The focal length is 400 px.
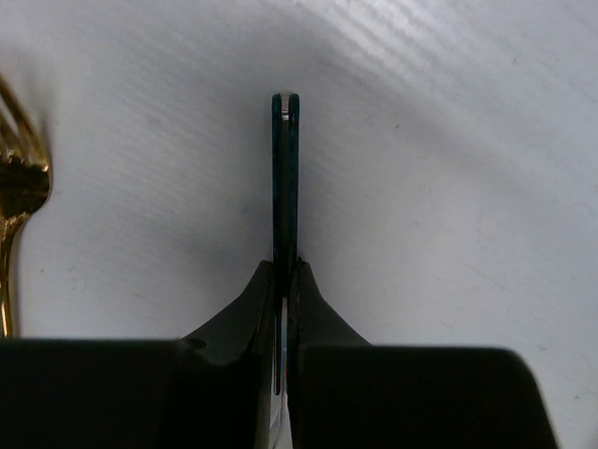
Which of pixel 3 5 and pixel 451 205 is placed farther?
pixel 451 205

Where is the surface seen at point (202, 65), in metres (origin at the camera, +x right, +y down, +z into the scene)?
(-0.029, -0.049, 0.120)

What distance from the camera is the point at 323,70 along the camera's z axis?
0.401ft

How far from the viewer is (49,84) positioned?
121 millimetres

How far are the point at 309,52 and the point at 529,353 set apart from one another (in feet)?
0.523

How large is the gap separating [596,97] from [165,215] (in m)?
0.151

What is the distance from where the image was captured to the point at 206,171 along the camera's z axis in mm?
134

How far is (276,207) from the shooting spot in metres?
0.139

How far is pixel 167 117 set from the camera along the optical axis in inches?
4.98

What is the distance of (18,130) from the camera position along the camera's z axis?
0.412ft

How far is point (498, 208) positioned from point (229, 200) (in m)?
0.098

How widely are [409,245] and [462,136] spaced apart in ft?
0.142

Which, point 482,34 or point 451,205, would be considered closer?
point 482,34

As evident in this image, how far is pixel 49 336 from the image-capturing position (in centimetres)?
16.1

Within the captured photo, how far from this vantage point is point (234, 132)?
12.9cm

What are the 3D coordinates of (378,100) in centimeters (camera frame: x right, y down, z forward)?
(2.6, -4.0, 12.7)

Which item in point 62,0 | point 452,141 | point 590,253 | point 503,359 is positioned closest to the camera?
point 503,359

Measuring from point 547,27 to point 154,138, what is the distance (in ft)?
0.419

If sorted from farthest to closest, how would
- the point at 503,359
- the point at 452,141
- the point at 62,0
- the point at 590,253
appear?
the point at 590,253
the point at 452,141
the point at 62,0
the point at 503,359

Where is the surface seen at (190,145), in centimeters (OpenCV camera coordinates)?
(-3.6, -2.6, 13.1)

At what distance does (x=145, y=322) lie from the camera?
0.525ft

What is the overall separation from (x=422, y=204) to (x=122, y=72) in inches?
4.26
